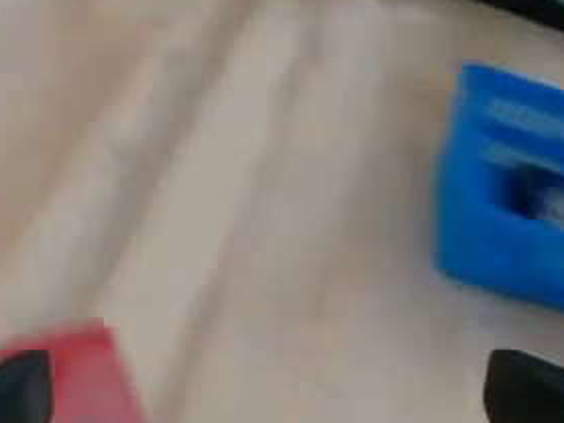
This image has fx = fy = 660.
Seen from the camera, pixel (292,151) lies at a depth of 369 millimeters.
Of pixel (178,373) and pixel (369,279), the camera is farther from pixel (369,279).
Going straight from pixel (178,373) to pixel (145,314) covers 30 millimeters.
Compared with pixel (137,316), pixel (385,98) is farther from the lens by 156 millimeters.
Relative to the camera, pixel (145,314) sits at a depth of 273 millimeters.
